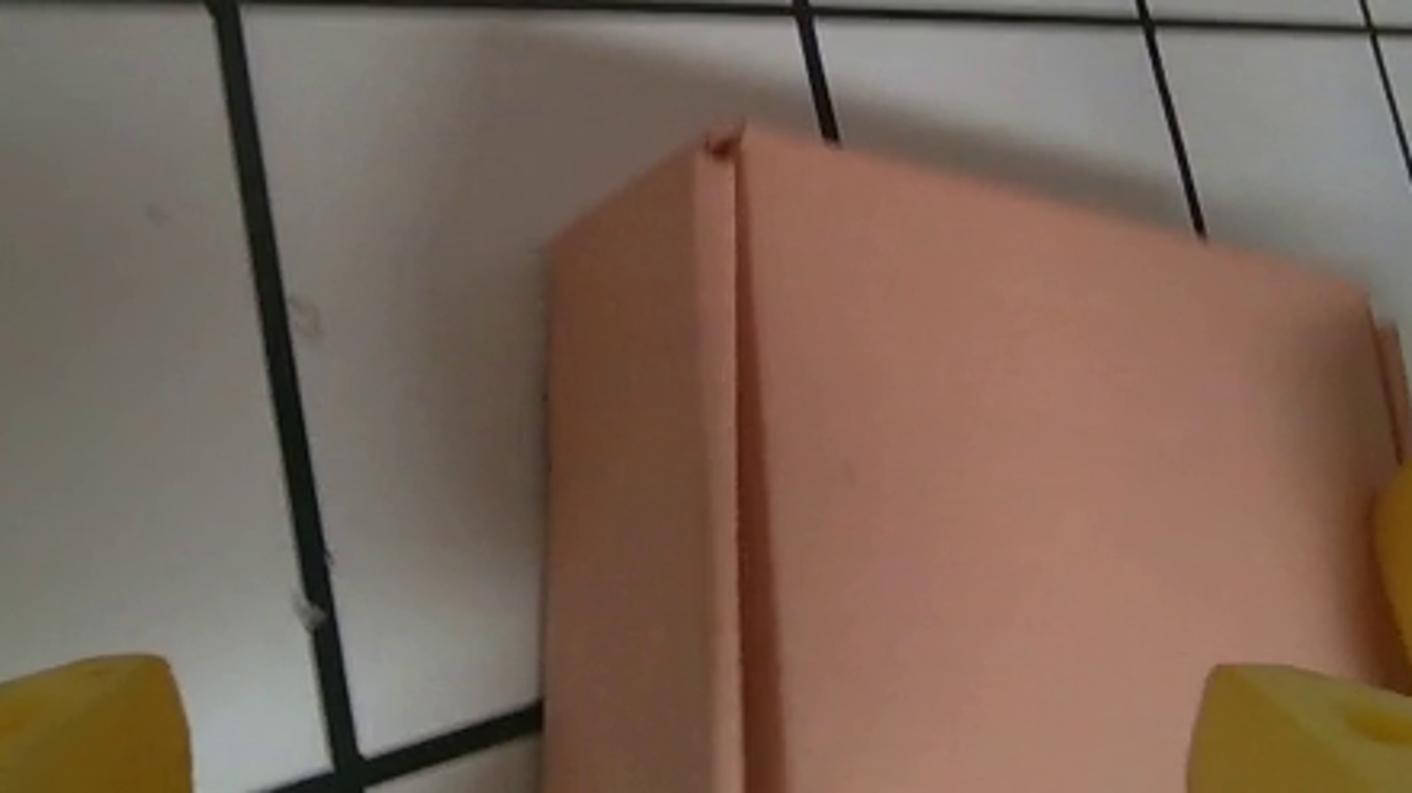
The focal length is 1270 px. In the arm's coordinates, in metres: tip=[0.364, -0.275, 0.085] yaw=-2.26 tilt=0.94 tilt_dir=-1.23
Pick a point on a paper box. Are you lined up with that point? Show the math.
Paper box: pixel (938, 470)
Where the gripper would land, going straight down: (331, 697)
Offset right in the image ≈ 0.059 m
Offset up in the image ≈ 0.027 m
Image right, in the arm's axes = (cos(yaw), sin(yaw)) = (cos(-2.26), sin(-2.26)) = (-0.636, -0.772)
Image up, in the arm's axes = (-sin(yaw), cos(yaw)) = (0.772, -0.636)
Move = offset right × image right + offset up × image up = 0.059 × (-0.636, -0.772) + 0.027 × (0.772, -0.636) = (-0.017, -0.063) m
New position = tip + move = (0.364, -0.275) + (-0.017, -0.063) = (0.347, -0.338) m
Length of the move = √((-0.017)² + (-0.063)²) = 0.065 m
Lined up (within 0.02 m)? 0.065 ≥ 0.02, so no
